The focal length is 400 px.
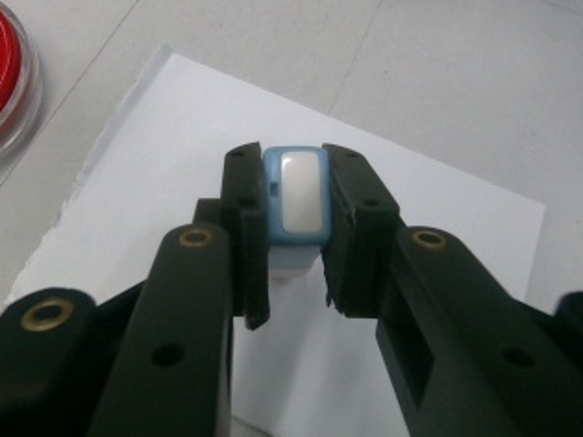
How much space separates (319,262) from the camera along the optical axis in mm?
131

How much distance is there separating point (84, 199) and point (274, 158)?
0.233 ft

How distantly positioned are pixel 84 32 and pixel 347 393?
0.532 ft

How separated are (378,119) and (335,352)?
0.086 metres

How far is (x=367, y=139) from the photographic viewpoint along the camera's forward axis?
0.150 metres

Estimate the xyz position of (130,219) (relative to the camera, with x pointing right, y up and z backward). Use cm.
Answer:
(-5.3, 0.0, -12.9)

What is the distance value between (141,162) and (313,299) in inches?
2.95

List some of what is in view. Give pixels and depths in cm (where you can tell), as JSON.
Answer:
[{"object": "white paper sheet", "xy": [426, 219]}, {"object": "small blue-and-white stamp-like block", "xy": [297, 193], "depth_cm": 10.0}]

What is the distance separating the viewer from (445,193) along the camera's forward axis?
0.146 m

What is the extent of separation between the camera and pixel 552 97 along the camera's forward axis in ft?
0.547

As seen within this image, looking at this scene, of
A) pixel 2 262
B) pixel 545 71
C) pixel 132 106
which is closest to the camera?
pixel 2 262

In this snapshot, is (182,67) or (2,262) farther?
(182,67)

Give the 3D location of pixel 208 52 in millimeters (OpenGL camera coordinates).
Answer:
(-33, 65, -155)

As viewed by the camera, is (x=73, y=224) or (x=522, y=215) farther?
(x=522, y=215)

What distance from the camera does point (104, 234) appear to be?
0.127 m

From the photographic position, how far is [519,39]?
17.4 centimetres

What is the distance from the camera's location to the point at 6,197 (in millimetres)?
128

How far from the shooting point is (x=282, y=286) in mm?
128
